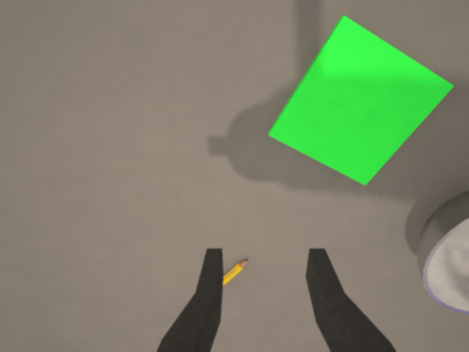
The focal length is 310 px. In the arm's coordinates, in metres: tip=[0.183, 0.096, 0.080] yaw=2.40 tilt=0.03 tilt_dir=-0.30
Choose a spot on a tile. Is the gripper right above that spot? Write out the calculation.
Tile: at (357, 103)
Going straight down, the gripper lands at: (260, 152)
Error right in the image ~ 0.065 m
Error up in the image ~ 0.040 m
Image right, in the arm's axes = (cos(yaw), sin(yaw)) = (cos(2.40), sin(2.40)) = (-0.737, 0.675)
Image up, in the arm's axes = (-sin(yaw), cos(yaw)) = (-0.675, -0.737)
Move = error right * image right + error up * image up = 0.065 * (-0.737, 0.675) + 0.040 * (-0.675, -0.737) = (-0.075, 0.014) m
Goal = tip + move = (0.183, 0.096) + (-0.075, 0.014) = (0.108, 0.110) m
Length of the move = sqrt((-0.075)**2 + 0.014**2) = 0.076 m
Lined up (within 0.02 m)? 0.076 >= 0.02, so no
